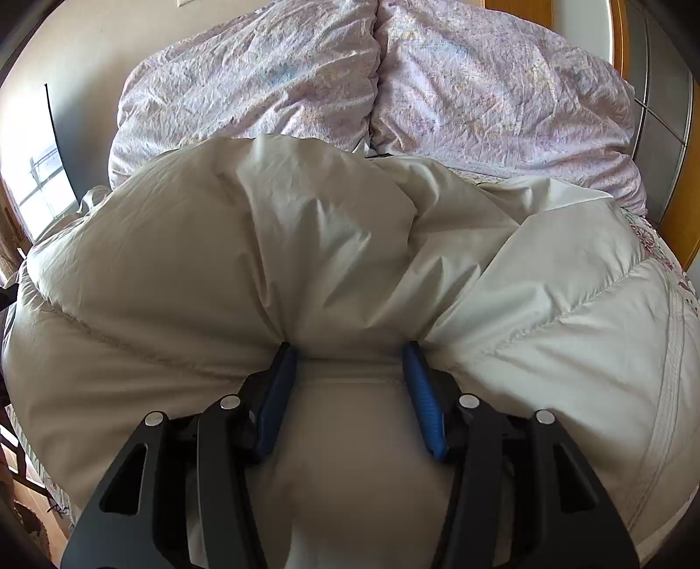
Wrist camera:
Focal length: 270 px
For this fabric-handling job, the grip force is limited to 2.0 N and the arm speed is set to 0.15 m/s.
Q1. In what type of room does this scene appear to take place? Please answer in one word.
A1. Bedroom

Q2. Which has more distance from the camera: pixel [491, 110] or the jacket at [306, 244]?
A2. pixel [491, 110]

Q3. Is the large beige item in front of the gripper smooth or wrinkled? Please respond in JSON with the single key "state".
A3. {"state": "wrinkled"}

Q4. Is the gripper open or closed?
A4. The gripper is open.

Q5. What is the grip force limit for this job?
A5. 2.0 N

